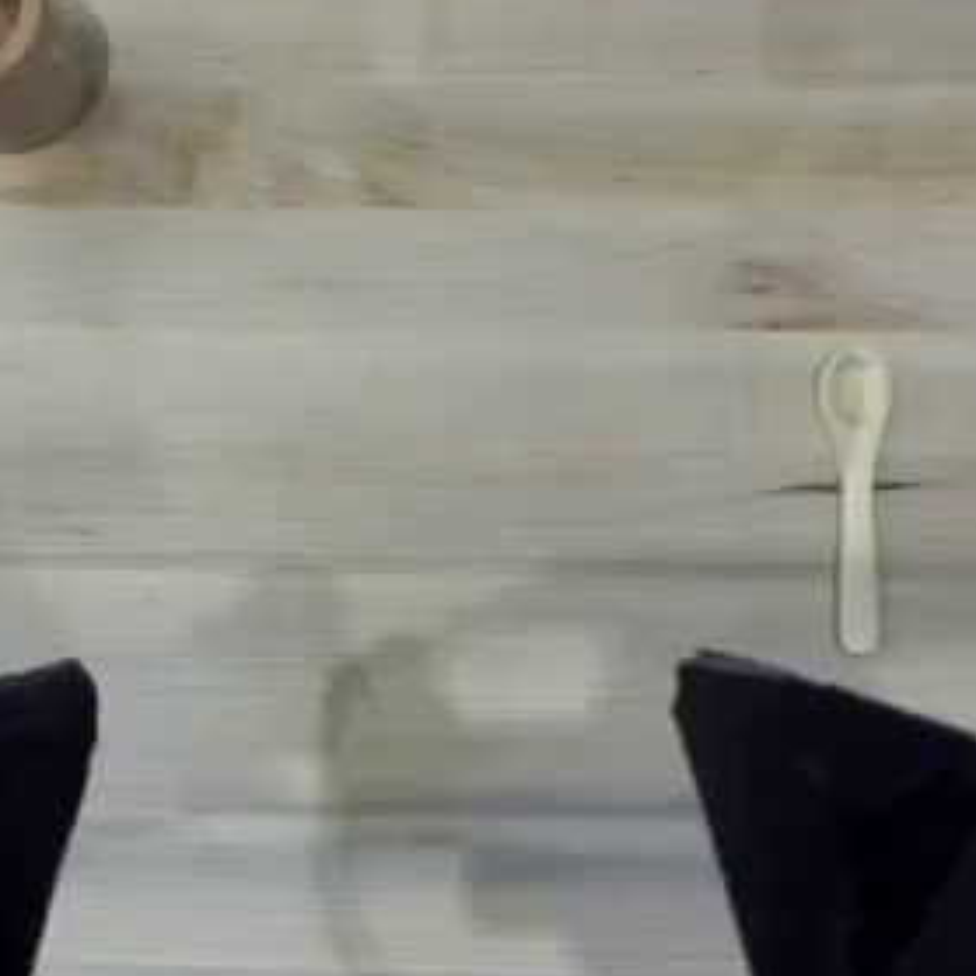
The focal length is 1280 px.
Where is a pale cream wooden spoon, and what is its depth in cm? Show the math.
Pixel: (855, 372)
Edges: (853, 348), (853, 652)
Size in the image = 652 - 348 = 304 px
Actual size ≈ 11.1 cm
Distance = focal length · actual size / size in the image = 1280 · 11.1 / 304 = 46.7 cm
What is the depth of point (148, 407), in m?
0.477
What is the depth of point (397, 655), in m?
0.470
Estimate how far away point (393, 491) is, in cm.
47.3
